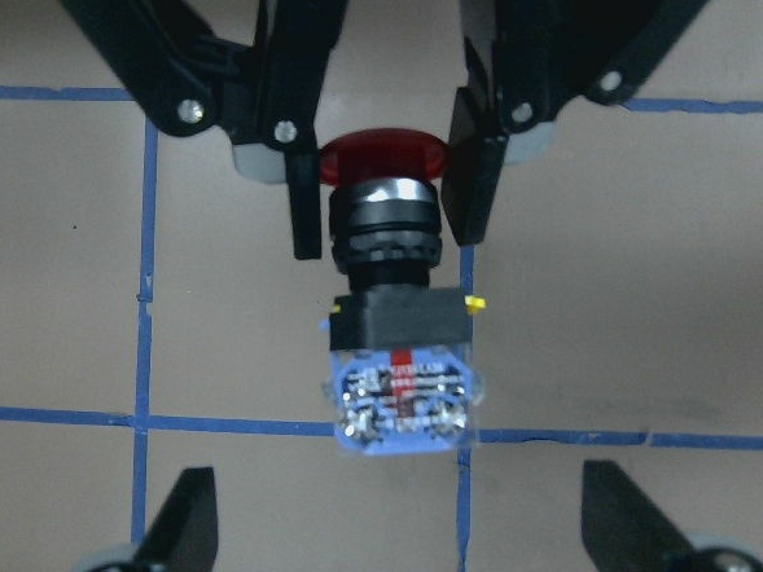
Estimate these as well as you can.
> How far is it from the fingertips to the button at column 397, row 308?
5 centimetres
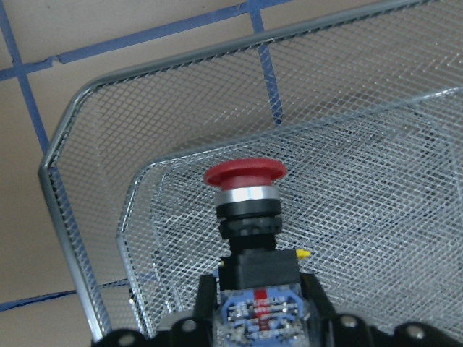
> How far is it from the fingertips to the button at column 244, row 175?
6 centimetres
